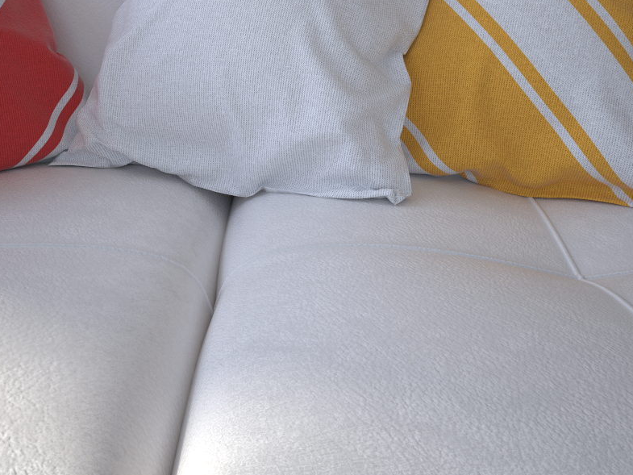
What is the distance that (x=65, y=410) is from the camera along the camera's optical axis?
1.67 feet

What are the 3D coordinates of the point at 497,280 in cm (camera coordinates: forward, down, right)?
(72, 4, 18)

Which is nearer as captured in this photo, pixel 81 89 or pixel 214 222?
pixel 214 222

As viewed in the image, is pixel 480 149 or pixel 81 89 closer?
pixel 480 149

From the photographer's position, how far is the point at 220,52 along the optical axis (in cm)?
93

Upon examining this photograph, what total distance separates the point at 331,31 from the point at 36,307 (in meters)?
0.51

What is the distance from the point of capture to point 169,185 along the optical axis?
0.99 meters

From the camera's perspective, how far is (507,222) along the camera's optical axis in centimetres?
90

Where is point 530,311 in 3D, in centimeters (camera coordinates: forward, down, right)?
(66, 7, 19)

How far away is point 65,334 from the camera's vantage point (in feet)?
1.97

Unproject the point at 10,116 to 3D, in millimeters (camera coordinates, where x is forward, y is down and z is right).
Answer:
(968, -167, -422)

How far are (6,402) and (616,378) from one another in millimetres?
463

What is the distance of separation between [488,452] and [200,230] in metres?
0.52

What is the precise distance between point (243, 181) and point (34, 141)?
31cm

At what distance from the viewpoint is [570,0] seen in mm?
931

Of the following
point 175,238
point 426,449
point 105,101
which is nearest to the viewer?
point 426,449

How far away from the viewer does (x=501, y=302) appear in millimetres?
671

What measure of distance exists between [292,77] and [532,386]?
515 mm

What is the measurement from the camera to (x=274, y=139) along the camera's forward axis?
929 mm

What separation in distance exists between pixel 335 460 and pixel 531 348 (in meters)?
0.21

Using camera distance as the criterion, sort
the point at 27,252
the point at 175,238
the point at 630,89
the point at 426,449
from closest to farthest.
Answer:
1. the point at 426,449
2. the point at 27,252
3. the point at 175,238
4. the point at 630,89

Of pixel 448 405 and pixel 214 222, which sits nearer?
pixel 448 405

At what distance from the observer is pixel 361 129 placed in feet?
2.99
